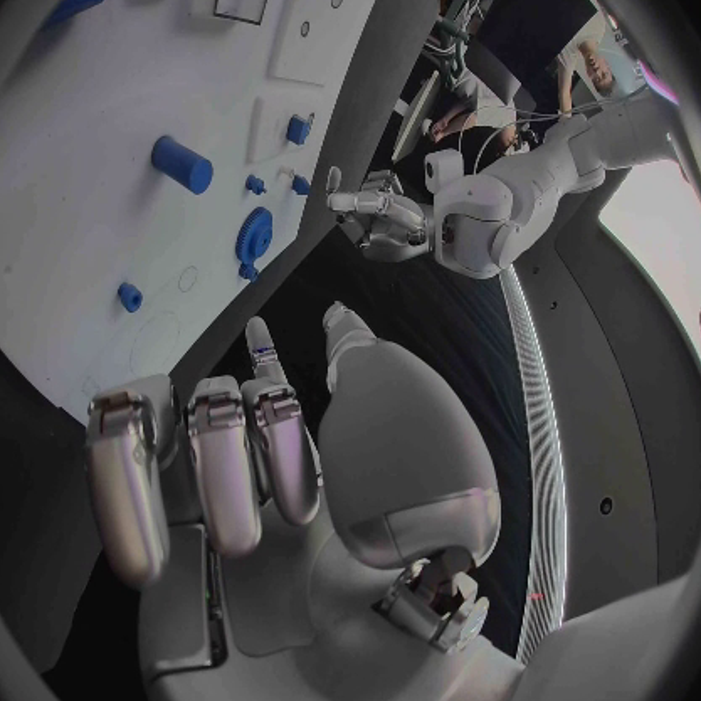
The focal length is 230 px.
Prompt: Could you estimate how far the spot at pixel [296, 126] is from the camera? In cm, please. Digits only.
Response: 18.3

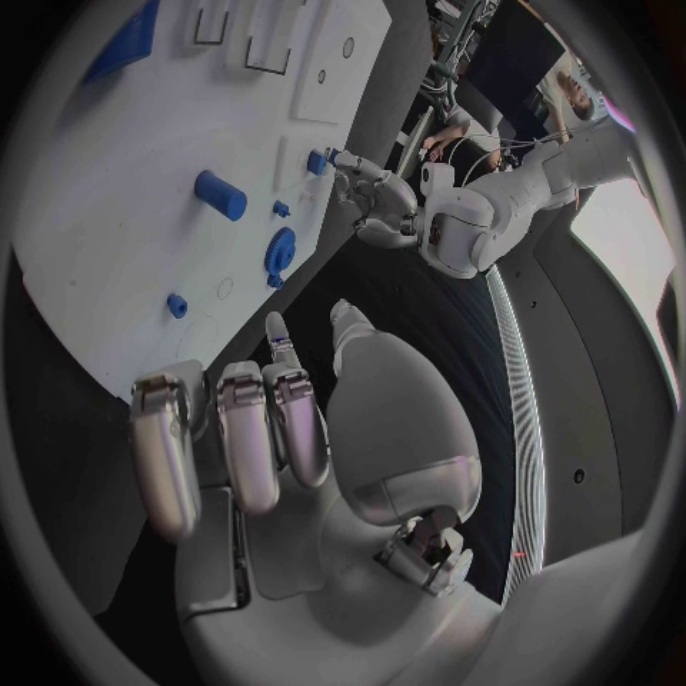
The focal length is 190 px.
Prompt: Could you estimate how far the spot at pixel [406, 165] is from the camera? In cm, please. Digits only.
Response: 130.5

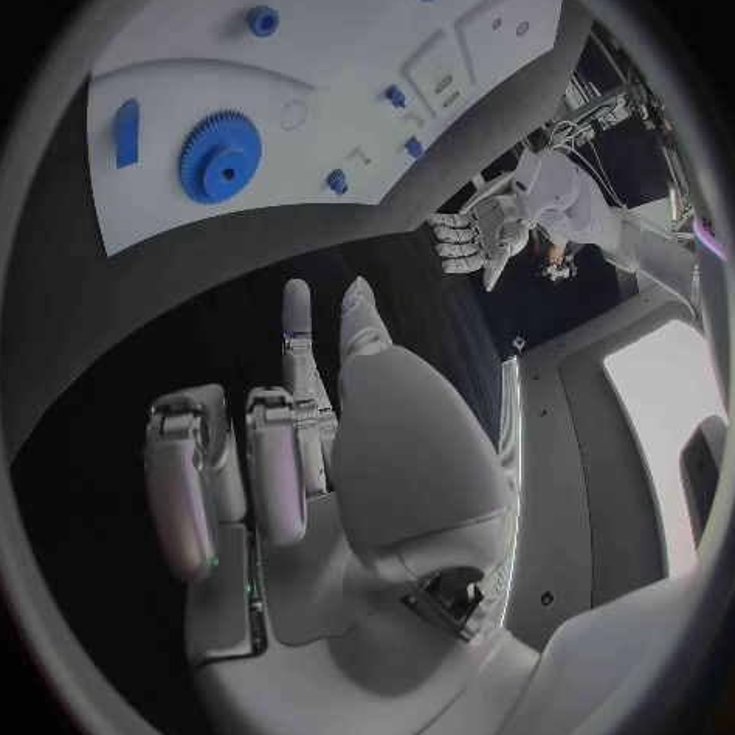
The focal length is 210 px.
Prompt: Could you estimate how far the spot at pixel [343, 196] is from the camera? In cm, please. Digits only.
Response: 26.3

